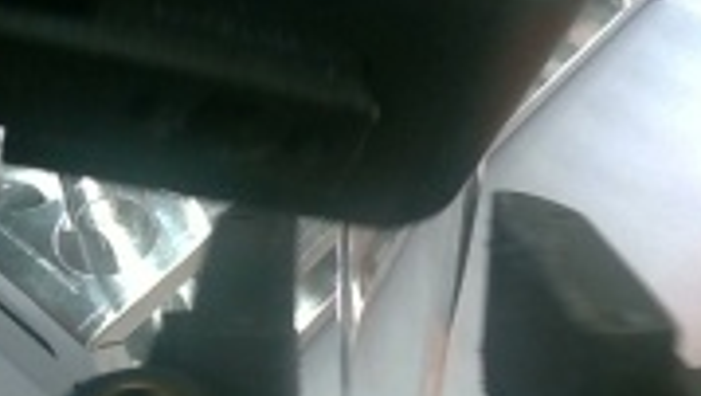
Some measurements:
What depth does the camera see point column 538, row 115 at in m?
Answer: 0.271 m.
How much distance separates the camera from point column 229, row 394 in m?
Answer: 0.072 m.
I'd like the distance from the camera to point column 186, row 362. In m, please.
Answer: 0.073 m.
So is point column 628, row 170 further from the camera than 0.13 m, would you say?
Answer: Yes.
